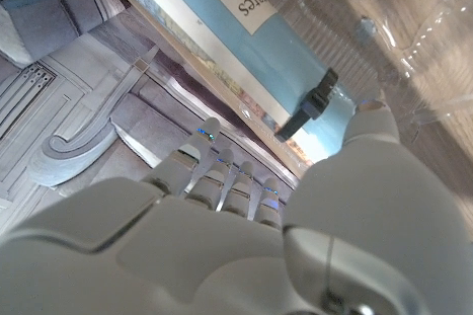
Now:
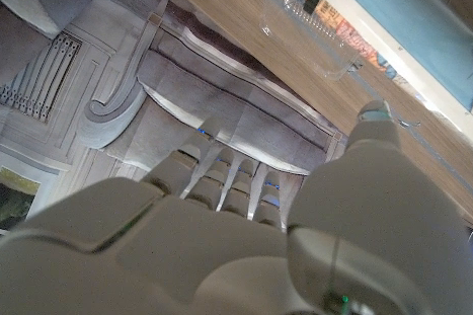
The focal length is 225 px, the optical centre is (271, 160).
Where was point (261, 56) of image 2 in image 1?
[244, 115]
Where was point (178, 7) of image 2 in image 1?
[168, 57]
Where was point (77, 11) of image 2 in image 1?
[58, 45]
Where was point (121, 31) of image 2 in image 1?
[102, 71]
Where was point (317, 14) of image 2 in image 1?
[286, 143]
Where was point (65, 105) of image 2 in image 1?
[20, 137]
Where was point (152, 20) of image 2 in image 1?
[138, 65]
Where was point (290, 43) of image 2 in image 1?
hidden
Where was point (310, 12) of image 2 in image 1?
[279, 139]
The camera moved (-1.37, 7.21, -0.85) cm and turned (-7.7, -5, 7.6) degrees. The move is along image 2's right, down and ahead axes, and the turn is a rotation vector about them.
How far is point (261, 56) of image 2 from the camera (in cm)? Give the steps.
Same point in image 1: (244, 115)
Lens distortion: small, but non-square pixels can throw off triangulation
Estimated depth: about 60.1 cm
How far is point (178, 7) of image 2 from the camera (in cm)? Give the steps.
Same point in image 1: (168, 57)
Lens distortion: small, but non-square pixels can throw off triangulation
Estimated depth: about 57.1 cm
